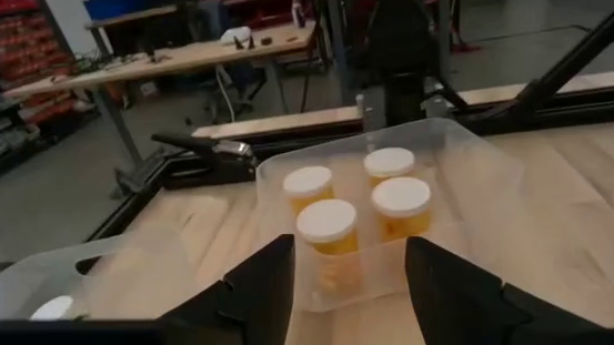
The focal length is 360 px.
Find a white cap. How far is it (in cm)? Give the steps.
Location: (328, 217)
Edges: (297, 221), (355, 221)
Span in the image = 355 − 297 = 58 px
True span ≈ 4.5 cm
Depth = focal length × true span ÷ span in the image = 360 × 4.5 ÷ 58 = 27.9 cm
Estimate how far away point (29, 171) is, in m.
3.068
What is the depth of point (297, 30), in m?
2.191
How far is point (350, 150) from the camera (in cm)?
36.5
